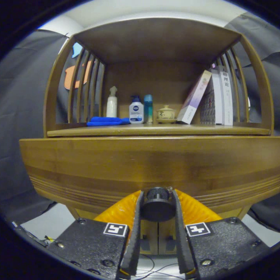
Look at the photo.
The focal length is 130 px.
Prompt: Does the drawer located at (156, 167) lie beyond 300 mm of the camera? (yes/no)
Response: No

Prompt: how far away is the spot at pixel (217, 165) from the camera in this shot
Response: 132 mm

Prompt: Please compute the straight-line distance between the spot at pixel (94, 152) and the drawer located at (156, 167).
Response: 77 mm

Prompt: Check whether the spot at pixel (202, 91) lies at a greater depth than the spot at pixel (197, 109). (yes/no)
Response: No

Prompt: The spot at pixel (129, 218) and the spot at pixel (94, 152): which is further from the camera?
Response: The spot at pixel (94, 152)

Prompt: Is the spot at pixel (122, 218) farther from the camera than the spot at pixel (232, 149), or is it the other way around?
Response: The spot at pixel (232, 149)

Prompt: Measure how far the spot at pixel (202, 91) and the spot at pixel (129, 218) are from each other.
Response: 430 mm

